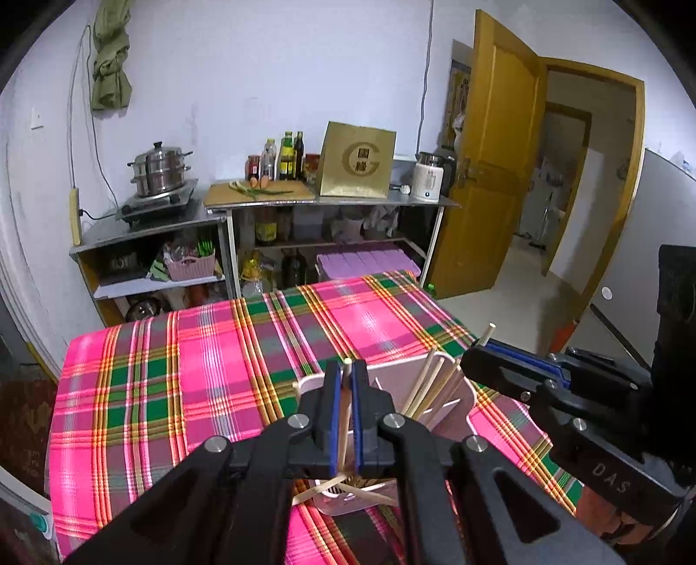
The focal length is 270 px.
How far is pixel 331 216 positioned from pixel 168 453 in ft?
4.645

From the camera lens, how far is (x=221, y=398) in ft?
1.056

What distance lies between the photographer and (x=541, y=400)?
0.088m

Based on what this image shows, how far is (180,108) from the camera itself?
0.881 metres

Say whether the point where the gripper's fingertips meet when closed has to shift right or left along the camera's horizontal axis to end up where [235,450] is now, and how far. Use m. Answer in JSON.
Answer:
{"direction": "left", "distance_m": 0.032}

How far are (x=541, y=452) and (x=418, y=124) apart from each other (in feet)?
5.630

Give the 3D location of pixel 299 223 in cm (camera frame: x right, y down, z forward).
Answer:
(-23.8, -40.4, 137.8)

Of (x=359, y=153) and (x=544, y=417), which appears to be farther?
(x=359, y=153)

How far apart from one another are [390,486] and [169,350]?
383 mm

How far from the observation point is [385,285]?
588mm

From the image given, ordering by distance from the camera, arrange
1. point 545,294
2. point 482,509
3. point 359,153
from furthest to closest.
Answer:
point 545,294
point 359,153
point 482,509

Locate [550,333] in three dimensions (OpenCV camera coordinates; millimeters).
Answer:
(1598, 269, 1604)

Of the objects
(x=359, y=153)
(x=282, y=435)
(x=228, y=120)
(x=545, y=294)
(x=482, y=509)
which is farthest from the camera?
(x=545, y=294)

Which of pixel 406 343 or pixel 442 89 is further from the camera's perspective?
pixel 442 89

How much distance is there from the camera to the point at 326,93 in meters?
1.104

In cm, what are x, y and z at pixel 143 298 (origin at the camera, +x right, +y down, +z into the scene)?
(-102.4, 0.0, 108.6)

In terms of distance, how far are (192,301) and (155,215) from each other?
55.8cm

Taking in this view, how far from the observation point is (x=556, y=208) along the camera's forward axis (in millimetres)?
2883

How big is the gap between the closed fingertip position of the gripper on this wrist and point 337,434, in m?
0.054

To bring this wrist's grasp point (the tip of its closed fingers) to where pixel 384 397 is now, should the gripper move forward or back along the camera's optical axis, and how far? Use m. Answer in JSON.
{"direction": "back", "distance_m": 0.035}

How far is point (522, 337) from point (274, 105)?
207.4cm

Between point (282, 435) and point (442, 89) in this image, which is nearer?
point (282, 435)

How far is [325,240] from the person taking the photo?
1446mm

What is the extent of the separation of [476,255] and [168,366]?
1840mm

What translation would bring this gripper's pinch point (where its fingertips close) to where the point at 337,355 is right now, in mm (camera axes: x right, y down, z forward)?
(-10, 54, 283)

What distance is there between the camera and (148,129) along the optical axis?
0.864 metres

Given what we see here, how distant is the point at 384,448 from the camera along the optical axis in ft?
0.231
